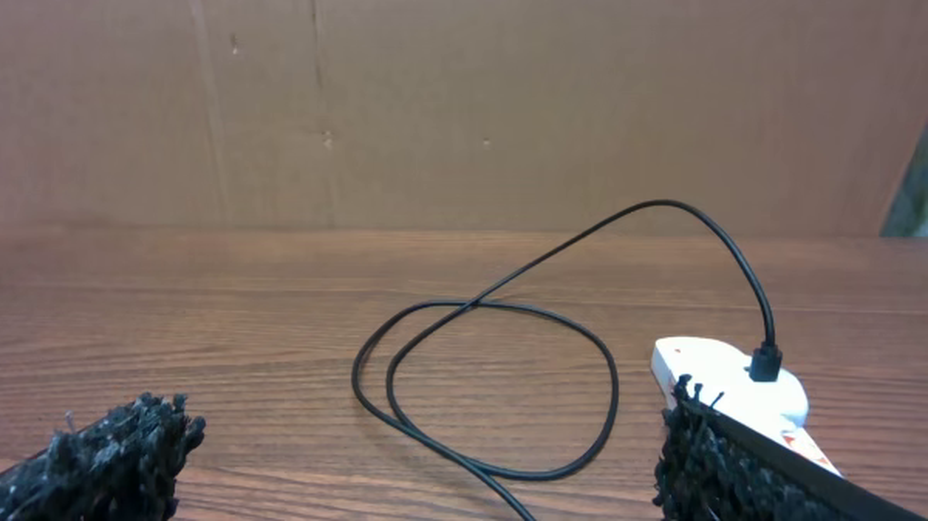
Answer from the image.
Query: how far is the small black plug off the gripper centerline, left or right? Tell me briefly.
Result: 19.3 cm to the right or so.
Query: Advance the TCP 10 cm along its approach direction: would it remain short of the small black plug? Answer yes or no.
Result: yes
